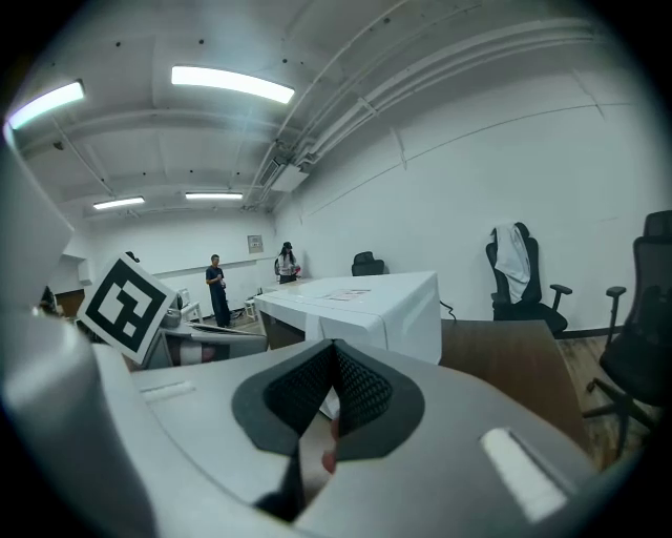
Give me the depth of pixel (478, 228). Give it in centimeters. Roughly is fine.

The depth is 126 centimeters.

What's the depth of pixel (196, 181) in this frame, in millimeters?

2677 millimeters, roughly.

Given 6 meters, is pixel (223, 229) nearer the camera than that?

yes

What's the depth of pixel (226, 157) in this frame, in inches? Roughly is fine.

95 inches.

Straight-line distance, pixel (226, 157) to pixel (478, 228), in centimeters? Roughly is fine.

Roughly 414 centimeters.

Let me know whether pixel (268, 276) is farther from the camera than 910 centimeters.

no

